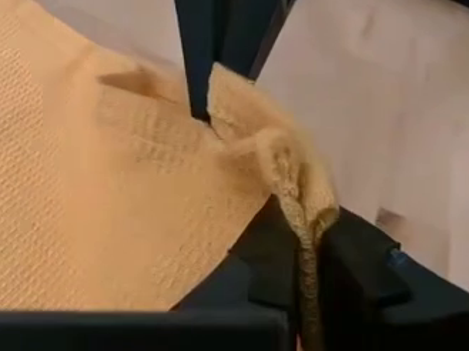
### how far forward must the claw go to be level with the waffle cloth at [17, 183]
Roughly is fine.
Approx. 11 centimeters.

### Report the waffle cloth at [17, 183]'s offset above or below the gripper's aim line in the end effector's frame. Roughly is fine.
Shift 4 centimeters down.

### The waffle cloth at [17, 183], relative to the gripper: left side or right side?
From what I can see, left.

